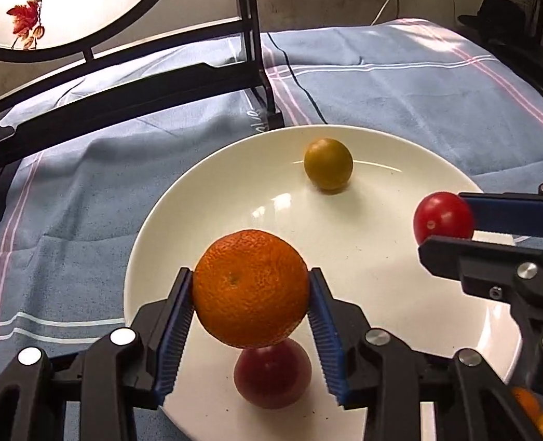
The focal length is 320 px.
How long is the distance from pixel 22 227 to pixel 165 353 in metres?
0.281

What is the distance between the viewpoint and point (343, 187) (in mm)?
253

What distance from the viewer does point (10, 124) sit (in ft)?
1.238

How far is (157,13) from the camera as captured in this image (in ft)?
2.544

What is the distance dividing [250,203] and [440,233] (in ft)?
0.502

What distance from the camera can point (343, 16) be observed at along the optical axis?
2.974ft

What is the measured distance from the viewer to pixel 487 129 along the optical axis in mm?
305

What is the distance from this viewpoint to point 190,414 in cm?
13.4

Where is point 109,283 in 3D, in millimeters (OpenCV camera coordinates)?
(-121, 49, 215)

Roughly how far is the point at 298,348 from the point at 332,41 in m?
0.496

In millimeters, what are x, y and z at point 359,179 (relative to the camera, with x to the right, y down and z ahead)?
(73, -33, 256)

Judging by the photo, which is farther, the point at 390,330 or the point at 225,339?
the point at 390,330

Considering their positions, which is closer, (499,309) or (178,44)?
(499,309)

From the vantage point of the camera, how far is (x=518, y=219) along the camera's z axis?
10.6 cm

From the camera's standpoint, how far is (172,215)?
0.709 ft

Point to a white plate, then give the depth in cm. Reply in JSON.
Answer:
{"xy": [383, 272], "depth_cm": 20.5}

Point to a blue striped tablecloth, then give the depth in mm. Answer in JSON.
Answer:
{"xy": [87, 220], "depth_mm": 254}

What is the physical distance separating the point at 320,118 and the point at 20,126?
35.2 cm

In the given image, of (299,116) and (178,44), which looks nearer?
(178,44)
